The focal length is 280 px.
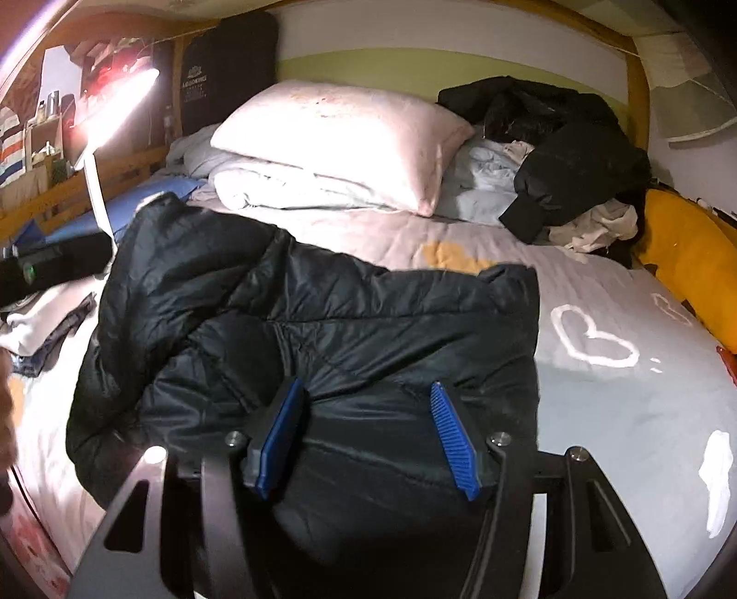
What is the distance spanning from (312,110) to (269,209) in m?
0.298

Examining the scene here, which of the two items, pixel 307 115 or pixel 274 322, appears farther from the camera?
pixel 307 115

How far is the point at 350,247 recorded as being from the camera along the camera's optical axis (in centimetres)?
51.6

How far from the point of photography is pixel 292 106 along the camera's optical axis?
0.601 metres

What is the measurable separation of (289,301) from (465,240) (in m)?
0.461

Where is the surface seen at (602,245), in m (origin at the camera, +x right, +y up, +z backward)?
(0.583, 0.159, -0.493)

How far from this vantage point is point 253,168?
0.697 m

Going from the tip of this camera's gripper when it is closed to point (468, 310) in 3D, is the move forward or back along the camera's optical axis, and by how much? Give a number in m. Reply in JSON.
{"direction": "forward", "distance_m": 0.035}

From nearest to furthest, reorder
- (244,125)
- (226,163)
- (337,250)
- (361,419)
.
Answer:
1. (361,419)
2. (337,250)
3. (244,125)
4. (226,163)

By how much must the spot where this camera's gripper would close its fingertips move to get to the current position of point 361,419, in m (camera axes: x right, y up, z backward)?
(-0.002, -0.016, -0.001)

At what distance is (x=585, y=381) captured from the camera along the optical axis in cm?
22.6

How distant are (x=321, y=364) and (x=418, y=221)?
531mm

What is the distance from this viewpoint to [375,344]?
0.154 m

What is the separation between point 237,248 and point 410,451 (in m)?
0.145

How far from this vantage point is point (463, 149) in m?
0.668

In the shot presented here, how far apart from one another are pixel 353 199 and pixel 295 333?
1.883ft

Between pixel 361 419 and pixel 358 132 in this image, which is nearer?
pixel 361 419

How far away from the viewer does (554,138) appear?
45.6 centimetres

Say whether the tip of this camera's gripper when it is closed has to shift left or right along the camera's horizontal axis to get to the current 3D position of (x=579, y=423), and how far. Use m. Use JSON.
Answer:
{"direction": "right", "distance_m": 0.195}

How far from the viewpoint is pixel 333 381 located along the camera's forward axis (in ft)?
0.482

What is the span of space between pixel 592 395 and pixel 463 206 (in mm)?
523

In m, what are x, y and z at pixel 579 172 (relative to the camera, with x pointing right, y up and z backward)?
(0.485, 0.310, -0.440)

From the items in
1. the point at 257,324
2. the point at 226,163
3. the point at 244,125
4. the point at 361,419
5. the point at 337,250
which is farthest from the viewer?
the point at 226,163

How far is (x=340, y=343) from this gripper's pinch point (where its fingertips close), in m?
0.036

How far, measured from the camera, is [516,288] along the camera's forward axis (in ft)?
0.580

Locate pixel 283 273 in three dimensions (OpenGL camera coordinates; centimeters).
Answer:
(-5.0, 2.4, -17.4)

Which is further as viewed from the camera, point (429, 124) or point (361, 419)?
point (429, 124)
